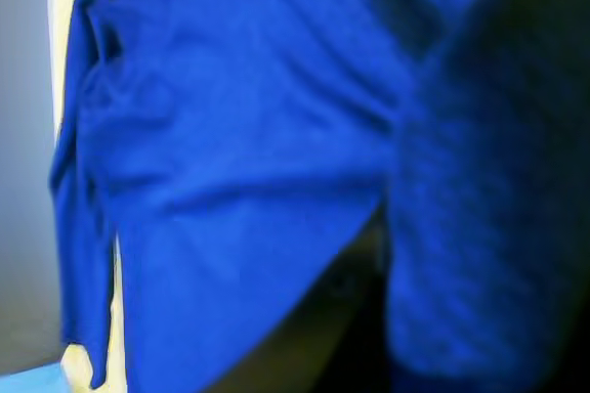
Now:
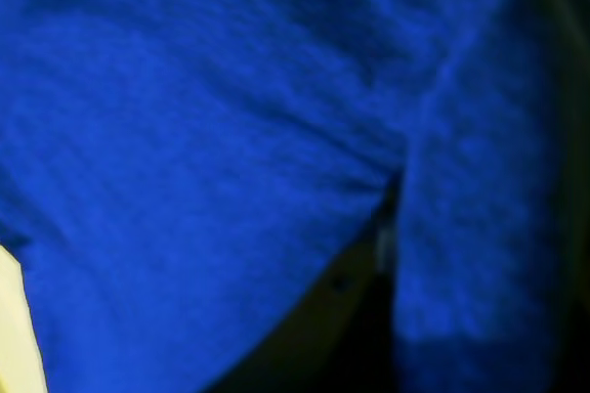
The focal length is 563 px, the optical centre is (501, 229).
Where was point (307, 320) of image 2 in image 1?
on the gripper
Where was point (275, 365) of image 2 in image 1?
on the gripper
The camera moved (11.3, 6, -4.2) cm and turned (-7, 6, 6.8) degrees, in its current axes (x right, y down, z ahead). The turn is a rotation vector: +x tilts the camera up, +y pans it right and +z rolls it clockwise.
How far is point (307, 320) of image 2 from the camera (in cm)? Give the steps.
Same point in image 1: it moves with the camera, so can't triangulate
Estimated depth ≈ 7.8 cm
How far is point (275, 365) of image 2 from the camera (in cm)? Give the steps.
Same point in image 1: it moves with the camera, so can't triangulate
Estimated depth ≈ 7.0 cm
